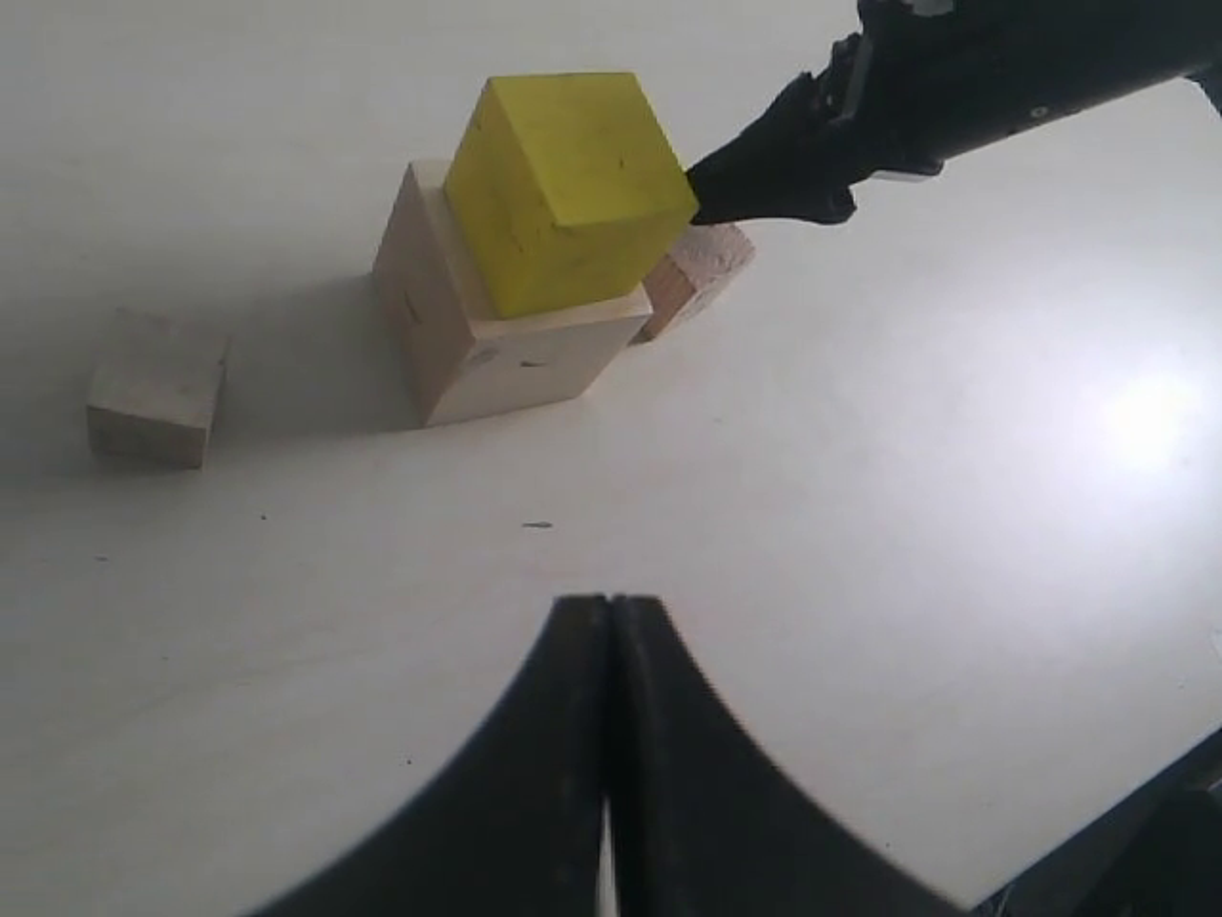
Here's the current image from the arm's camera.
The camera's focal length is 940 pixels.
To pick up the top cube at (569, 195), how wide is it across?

Approx. 0.080m

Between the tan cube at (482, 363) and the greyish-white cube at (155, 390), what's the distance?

Approx. 0.113m

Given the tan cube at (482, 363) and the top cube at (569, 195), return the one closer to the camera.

The top cube

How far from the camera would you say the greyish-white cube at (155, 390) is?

Approx. 0.325m

